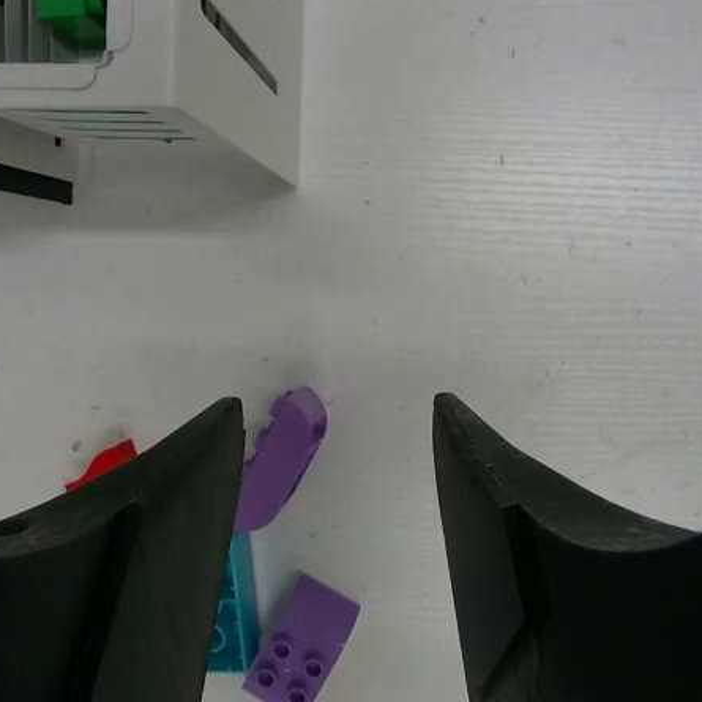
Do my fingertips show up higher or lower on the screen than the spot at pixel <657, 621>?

In the image, the fingertips appear higher than the spot at pixel <657, 621>.

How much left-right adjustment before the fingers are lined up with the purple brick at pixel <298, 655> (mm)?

Probably 22mm to the left.

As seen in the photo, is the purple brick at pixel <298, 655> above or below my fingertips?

The purple brick at pixel <298, 655> appears below the fingertips in the photo.

